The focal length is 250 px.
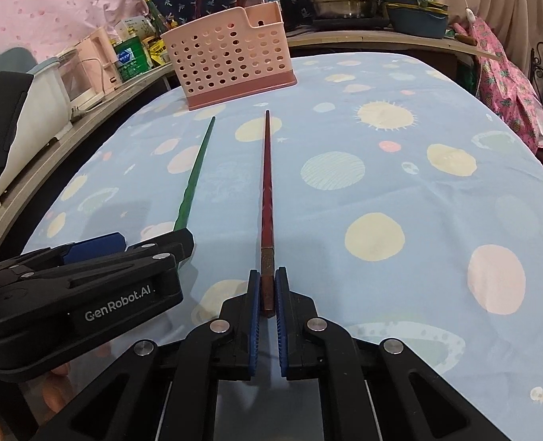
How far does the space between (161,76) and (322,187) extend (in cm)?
73.4

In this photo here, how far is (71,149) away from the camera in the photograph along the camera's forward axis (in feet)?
1.101

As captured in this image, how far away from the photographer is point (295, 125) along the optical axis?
24.1 cm

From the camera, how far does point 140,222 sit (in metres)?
0.194

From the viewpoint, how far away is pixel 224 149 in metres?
0.239

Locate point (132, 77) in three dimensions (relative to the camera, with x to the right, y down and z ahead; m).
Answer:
(-0.505, -0.520, 0.680)

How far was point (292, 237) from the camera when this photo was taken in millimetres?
148

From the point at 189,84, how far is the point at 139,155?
149 millimetres

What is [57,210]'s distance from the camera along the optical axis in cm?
27.2

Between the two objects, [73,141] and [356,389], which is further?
[73,141]

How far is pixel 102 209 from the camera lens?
0.228 meters

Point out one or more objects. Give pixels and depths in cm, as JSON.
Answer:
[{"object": "worktop", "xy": [407, 197], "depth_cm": 14.5}, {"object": "long dark-red chopstick", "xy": [266, 189], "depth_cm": 17.5}]

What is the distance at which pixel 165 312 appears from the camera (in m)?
0.130

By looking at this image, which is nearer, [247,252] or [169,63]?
[247,252]

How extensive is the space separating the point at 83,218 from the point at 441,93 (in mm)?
488

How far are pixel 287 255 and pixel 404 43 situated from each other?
747 mm

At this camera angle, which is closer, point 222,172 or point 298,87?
point 222,172

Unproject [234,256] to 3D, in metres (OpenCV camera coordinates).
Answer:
(-0.022, 0.022, 0.148)
